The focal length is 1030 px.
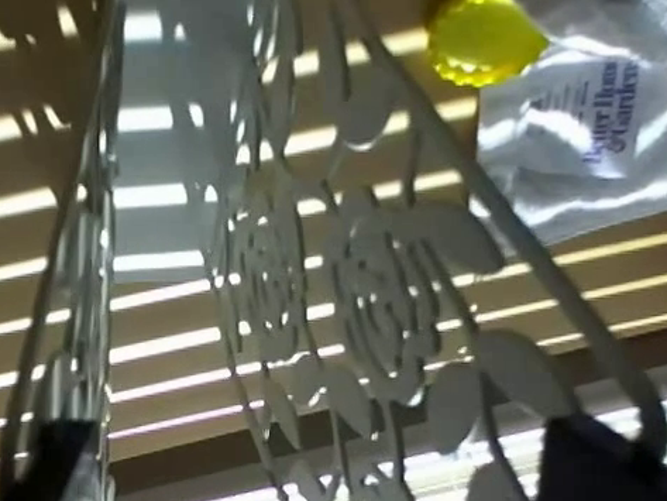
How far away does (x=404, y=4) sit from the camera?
11.48 inches

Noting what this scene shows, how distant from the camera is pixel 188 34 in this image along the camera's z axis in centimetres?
24.2

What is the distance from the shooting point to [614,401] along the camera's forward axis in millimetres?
510

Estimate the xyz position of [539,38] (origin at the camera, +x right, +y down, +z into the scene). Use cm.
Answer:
(5.3, -5.6, 30.0)

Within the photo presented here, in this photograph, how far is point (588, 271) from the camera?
16.91 inches

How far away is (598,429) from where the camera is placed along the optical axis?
155 millimetres

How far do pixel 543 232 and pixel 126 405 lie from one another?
0.17 m

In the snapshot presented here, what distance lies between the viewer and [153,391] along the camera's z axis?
1.340ft

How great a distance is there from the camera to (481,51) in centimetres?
30.1

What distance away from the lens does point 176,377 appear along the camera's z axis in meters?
0.40

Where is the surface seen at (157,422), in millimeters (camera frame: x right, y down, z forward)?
(-74, 73, 428)

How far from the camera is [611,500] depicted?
0.466 feet

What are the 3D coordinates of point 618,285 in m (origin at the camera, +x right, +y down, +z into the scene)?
(0.111, 0.015, 0.445)

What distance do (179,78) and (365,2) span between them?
0.211 feet
